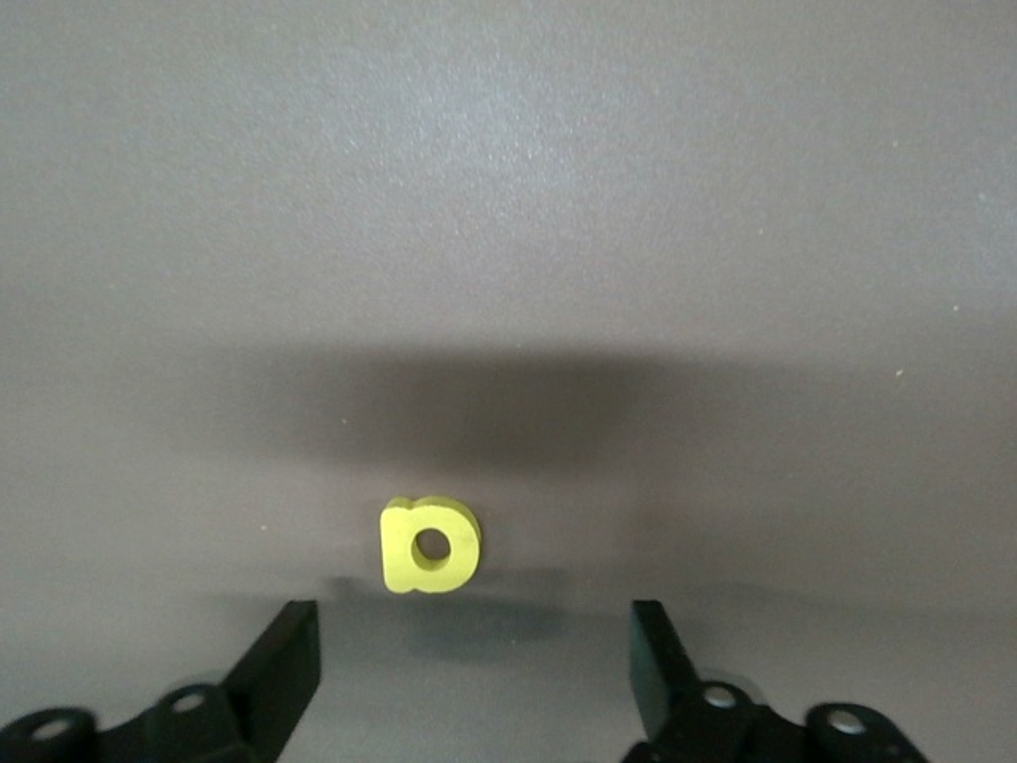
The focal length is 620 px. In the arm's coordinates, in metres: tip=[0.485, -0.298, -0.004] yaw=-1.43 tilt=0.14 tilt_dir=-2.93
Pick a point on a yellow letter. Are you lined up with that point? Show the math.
Yellow letter: pixel (407, 568)
Going straight down, the gripper lands at: (475, 609)
Gap right in the picture ≈ -0.017 m
Gap up in the picture ≈ 0.016 m
Picture right, in the arm's axes = (cos(yaw), sin(yaw)) = (cos(-1.43), sin(-1.43)) = (0.140, -0.990)
Picture up, in the arm's axes = (-sin(yaw), cos(yaw)) = (0.990, 0.140)
Move = gap right · picture right + gap up · picture up = -0.017 · (0.140, -0.990) + 0.016 · (0.990, 0.140) = (0.013, 0.019) m
Target = tip + move = (0.485, -0.298) + (0.013, 0.019) = (0.498, -0.279) m
Length of the move = √(0.013² + 0.019²) = 0.023 m
Lined up (within 0.02 m)? 0.023 ≥ 0.02, so no
